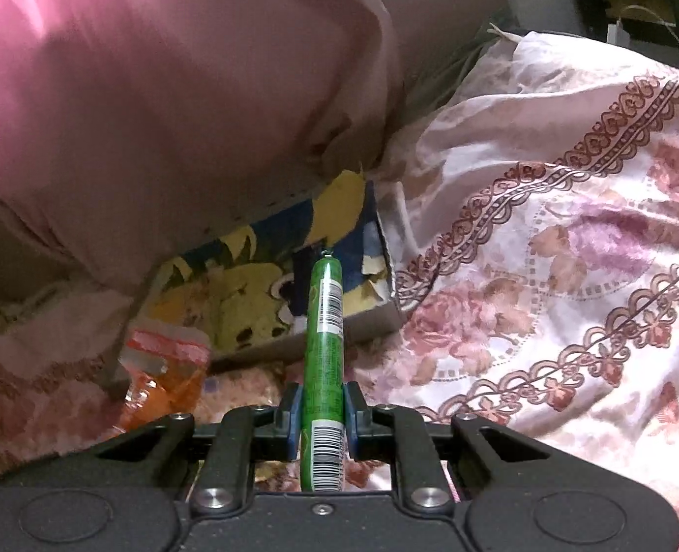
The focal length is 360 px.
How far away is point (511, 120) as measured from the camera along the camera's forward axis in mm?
357

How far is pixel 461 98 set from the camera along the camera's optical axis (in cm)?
51.8

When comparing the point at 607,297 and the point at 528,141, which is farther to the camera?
the point at 528,141

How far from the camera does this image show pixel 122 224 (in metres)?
0.634

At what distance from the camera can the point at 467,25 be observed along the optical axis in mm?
609

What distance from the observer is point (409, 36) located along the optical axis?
0.608 metres

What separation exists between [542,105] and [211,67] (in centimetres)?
47.9

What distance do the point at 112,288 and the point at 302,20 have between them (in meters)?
0.560

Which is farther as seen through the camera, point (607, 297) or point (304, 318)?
point (304, 318)

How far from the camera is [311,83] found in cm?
54.0

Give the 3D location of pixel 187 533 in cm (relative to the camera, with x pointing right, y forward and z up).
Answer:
(-2.3, 4.3, -3.9)

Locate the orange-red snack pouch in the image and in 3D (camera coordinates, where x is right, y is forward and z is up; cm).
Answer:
(166,368), at (-10.5, 20.2, -5.5)

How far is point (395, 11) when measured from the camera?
1.914ft

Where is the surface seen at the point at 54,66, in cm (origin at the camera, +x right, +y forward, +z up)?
(-56.9, 49.0, 44.8)

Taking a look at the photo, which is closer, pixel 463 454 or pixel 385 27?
pixel 463 454

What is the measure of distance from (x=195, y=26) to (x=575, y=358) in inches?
25.42

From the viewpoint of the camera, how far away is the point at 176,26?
446 millimetres

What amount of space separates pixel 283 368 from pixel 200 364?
0.110 meters
